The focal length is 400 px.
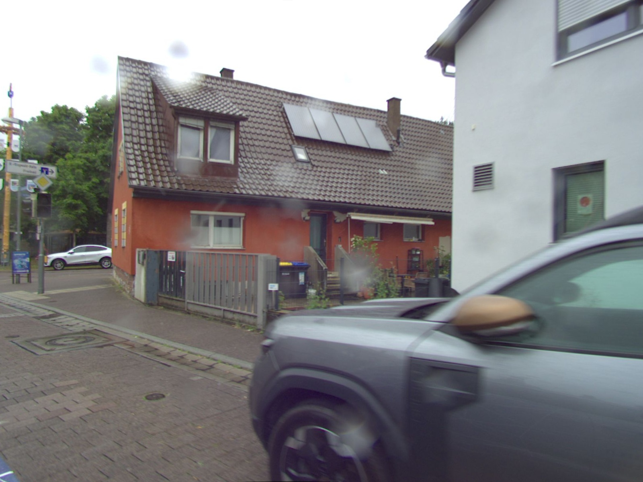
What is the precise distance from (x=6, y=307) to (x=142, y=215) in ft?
14.5

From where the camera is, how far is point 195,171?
11556mm

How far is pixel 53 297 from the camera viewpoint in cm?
1184

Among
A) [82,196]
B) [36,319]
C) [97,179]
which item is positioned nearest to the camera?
[36,319]

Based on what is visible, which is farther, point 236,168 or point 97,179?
point 97,179

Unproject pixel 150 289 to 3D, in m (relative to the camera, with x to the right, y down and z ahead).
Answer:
(-4.21, 1.15, 9.56)

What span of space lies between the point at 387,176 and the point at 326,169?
2.86 m

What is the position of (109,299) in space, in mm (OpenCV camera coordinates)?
(-6133, 1655, 11143)

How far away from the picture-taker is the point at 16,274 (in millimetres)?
23368

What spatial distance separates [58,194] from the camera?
27.9m

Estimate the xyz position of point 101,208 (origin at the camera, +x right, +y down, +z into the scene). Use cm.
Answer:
(-1838, -267, 3219)

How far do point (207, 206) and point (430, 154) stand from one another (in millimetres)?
11906

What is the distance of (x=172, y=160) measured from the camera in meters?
11.2

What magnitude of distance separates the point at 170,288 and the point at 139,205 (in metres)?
2.84

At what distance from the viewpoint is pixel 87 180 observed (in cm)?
3048

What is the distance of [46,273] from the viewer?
24.3 metres

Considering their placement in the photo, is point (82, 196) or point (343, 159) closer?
point (343, 159)

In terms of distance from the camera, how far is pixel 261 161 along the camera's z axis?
1378 centimetres

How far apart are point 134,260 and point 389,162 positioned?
1110cm

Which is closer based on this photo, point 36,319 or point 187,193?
point 36,319

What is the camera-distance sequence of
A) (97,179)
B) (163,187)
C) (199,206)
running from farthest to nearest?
(97,179) > (199,206) > (163,187)

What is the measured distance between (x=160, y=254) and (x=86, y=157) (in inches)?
1066

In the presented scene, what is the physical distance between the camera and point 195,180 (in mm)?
11378
